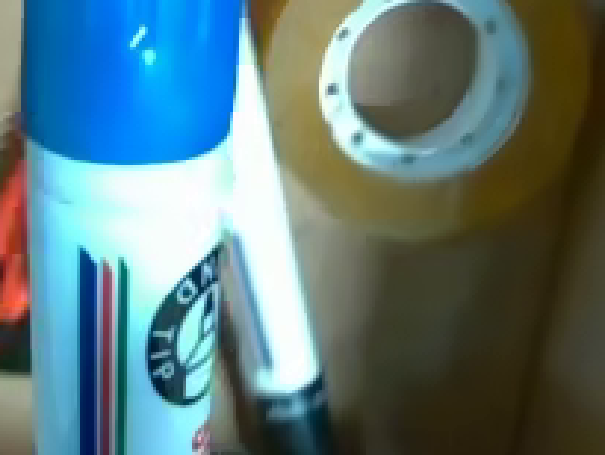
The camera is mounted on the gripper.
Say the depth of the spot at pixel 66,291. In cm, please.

6.7 cm

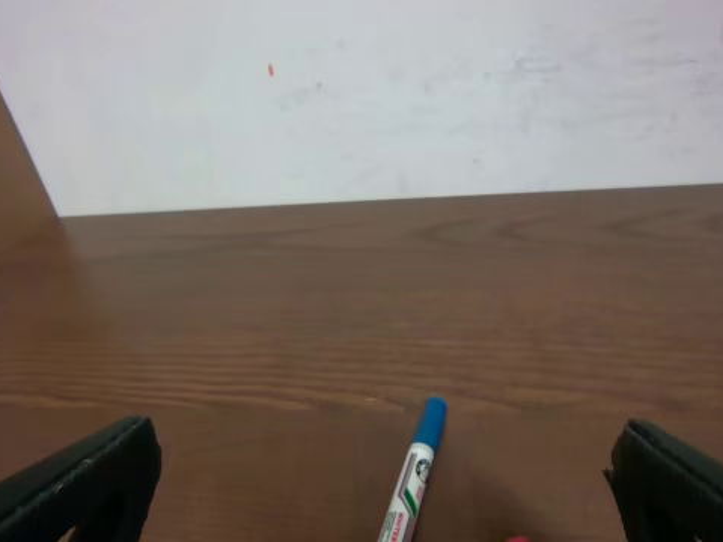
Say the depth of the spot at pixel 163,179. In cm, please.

66.7 cm

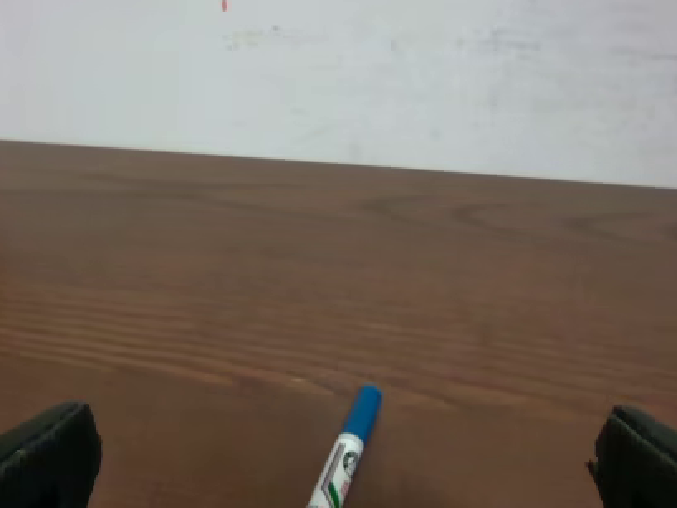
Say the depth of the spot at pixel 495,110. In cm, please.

55.8 cm

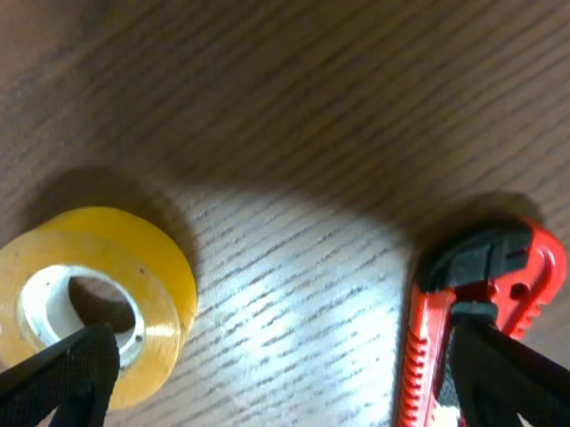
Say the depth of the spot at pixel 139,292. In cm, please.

9.8 cm

